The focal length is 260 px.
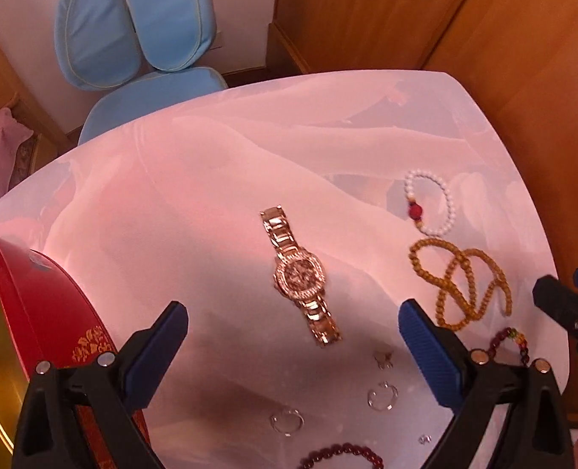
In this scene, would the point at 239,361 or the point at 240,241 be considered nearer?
the point at 239,361

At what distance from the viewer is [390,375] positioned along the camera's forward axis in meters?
0.159

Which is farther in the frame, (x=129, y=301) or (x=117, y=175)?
(x=117, y=175)

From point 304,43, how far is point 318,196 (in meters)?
0.770

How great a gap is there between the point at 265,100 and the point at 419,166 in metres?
0.152

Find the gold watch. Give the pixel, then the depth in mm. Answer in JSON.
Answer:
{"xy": [300, 278], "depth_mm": 171}

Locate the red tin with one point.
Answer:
(53,293)

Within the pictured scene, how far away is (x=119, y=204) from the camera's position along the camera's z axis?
170 mm

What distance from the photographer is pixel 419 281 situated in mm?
181

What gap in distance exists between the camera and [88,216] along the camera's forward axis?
6.45 inches

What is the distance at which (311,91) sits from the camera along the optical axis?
218mm

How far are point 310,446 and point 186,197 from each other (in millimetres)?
201

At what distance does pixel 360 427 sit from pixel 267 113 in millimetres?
260

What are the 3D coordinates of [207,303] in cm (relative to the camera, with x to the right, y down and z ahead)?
(-5.3, 4.5, 16.0)

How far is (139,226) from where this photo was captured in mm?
168

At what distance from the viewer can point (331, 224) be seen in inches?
7.30

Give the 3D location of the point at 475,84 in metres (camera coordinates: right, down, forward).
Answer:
(0.295, -0.238, 0.282)

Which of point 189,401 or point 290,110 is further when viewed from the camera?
point 290,110

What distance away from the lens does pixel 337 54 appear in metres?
0.556
